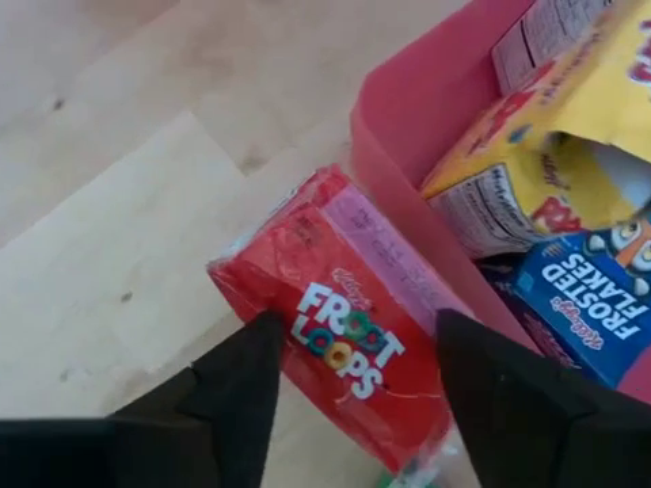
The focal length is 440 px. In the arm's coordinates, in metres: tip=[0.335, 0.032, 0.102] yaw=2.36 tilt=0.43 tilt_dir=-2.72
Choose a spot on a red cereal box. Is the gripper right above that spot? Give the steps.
Red cereal box: at (327, 266)
Going straight down, the gripper lands at: (354, 325)
Offset right in the image ≈ -0.009 m
Offset up in the image ≈ 0.015 m
Image right, in the arm's axes = (cos(yaw), sin(yaw)) = (cos(2.36), sin(2.36)) = (-0.710, 0.704)
Image up, in the arm's axes = (-sin(yaw), cos(yaw)) = (-0.704, -0.710)
Move = offset right · image right + offset up · image up = -0.009 · (-0.710, 0.704) + 0.015 · (-0.704, -0.710) = (-0.004, -0.017) m
Target = tip + move = (0.335, 0.032) + (-0.004, -0.017) = (0.331, 0.015) m
Length of the move = √((-0.004)² + (-0.017)²) = 0.017 m
Lined up (within 0.02 m)? 0.017 < 0.02, so yes
